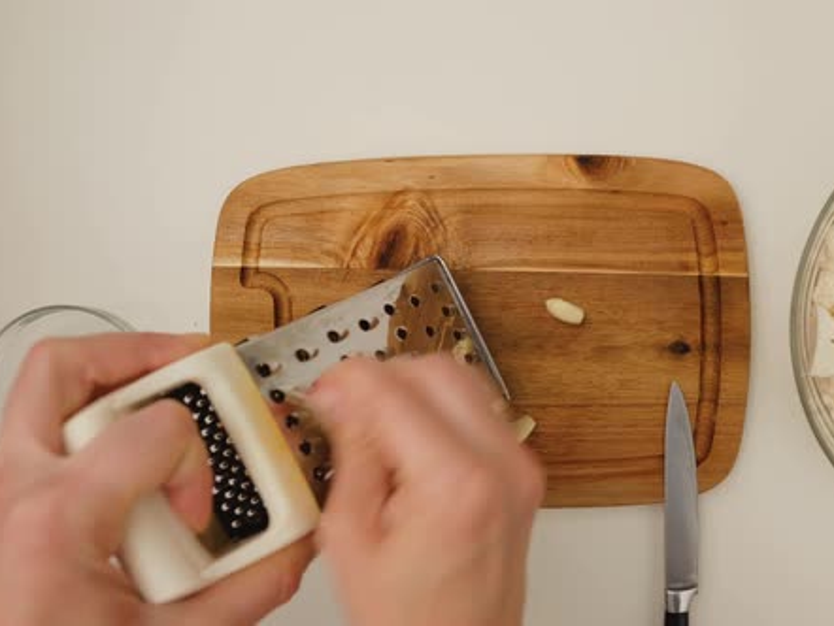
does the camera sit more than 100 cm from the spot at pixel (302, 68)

no

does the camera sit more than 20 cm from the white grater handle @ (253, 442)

yes

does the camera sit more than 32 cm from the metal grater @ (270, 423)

yes

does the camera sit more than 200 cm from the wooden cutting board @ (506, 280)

no

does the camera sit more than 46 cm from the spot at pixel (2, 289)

yes

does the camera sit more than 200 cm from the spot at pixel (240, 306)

no

